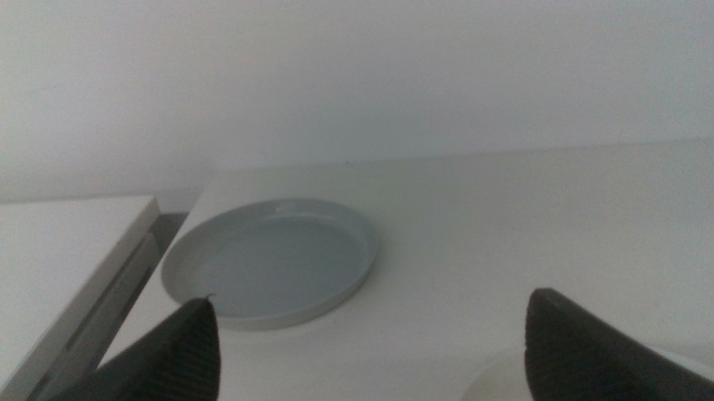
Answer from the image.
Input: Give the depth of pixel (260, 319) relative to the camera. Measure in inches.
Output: 14.7 inches
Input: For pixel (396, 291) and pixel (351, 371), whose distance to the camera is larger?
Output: Pixel (396, 291)
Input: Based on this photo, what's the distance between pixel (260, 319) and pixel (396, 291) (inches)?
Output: 4.4 inches
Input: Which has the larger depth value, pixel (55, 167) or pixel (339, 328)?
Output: Pixel (55, 167)
